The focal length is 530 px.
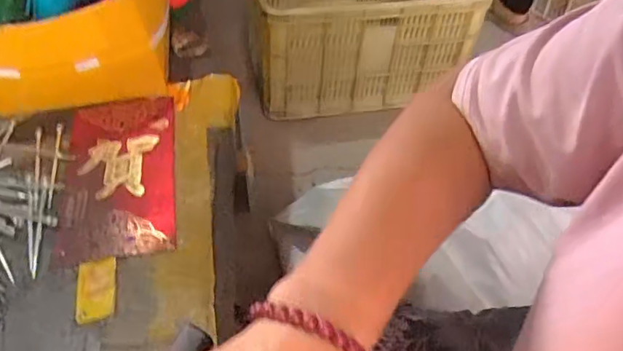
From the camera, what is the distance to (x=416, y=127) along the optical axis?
0.346m

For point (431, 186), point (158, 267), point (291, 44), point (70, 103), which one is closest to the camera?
point (431, 186)

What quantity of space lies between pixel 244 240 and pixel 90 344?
0.654 m

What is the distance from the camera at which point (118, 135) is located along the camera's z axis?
450 millimetres

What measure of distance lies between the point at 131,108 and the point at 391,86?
0.935 m

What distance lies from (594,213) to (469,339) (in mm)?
228

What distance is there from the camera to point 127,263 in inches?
14.50

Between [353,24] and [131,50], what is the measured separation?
31.01 inches

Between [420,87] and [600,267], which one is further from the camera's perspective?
[420,87]

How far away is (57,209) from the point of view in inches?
15.78

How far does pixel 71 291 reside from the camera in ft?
1.158

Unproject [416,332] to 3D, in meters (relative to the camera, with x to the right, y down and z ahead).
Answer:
(0.093, 0.139, 0.467)

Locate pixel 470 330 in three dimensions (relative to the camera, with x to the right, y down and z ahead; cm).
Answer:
(14.4, 14.0, 48.0)

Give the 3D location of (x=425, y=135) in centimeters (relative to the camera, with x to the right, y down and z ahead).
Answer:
(7.3, -2.6, 34.1)

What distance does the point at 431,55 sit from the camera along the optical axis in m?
1.259

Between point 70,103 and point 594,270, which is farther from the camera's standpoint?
point 70,103

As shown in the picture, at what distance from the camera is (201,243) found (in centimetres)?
37.8

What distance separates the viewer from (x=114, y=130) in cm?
45.4

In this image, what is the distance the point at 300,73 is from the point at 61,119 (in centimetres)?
83.8

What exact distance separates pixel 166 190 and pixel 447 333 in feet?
0.903

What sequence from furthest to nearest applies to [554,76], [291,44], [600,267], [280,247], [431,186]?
[291,44] > [280,247] > [431,186] > [554,76] > [600,267]

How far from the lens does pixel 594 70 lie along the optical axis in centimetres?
26.4

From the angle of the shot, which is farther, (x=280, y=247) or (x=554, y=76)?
(x=280, y=247)
